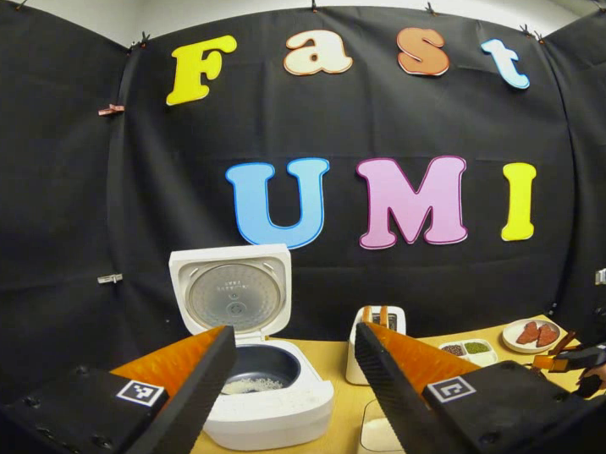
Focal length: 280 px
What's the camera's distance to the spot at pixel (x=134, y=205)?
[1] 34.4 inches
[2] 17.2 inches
[1] 34.4 inches
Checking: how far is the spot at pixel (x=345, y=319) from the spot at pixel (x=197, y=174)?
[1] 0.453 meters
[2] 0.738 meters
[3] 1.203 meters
[2] 0.738 meters
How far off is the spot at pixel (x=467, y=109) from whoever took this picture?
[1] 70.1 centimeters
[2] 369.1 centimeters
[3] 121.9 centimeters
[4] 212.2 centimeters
[1] 70.1 centimeters
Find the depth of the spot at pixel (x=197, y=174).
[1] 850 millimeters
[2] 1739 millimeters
[1] 850 millimeters
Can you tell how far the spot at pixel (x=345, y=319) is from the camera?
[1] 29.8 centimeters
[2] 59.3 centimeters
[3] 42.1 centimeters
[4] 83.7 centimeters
[4] 83.7 centimeters
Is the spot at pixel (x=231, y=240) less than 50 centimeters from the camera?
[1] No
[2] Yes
[1] No
